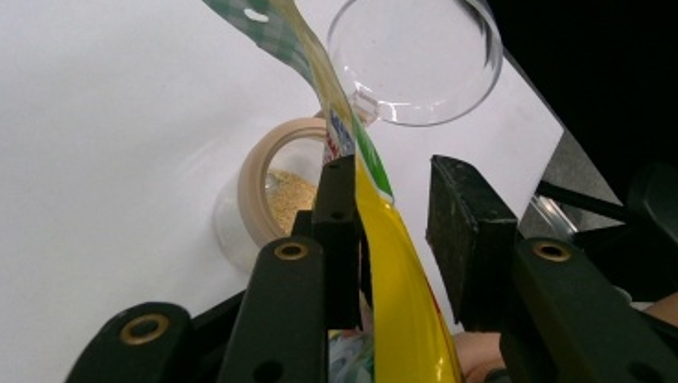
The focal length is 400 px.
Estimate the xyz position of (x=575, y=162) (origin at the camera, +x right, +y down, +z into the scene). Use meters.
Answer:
(0.886, -0.107, 1.452)

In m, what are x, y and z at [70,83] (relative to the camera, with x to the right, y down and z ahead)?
(-0.165, -0.066, 0.250)

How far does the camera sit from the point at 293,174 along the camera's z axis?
0.986 feet

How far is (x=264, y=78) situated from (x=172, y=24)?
0.073 meters

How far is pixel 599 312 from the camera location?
0.191ft

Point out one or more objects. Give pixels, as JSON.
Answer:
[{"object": "open jar", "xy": [273, 192]}]

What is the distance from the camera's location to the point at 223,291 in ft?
0.854

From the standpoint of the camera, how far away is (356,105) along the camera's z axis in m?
0.210

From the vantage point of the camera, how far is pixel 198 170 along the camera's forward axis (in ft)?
0.890

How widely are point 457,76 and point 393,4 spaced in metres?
0.047

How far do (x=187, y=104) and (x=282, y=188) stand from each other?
0.288ft

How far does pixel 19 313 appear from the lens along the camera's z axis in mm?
214

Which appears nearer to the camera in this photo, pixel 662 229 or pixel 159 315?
pixel 159 315

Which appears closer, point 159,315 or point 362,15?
point 159,315

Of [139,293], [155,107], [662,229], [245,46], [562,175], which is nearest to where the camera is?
[139,293]

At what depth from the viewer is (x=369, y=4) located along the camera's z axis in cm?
16.6

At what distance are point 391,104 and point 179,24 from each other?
17.9 cm

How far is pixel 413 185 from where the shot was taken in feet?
1.139
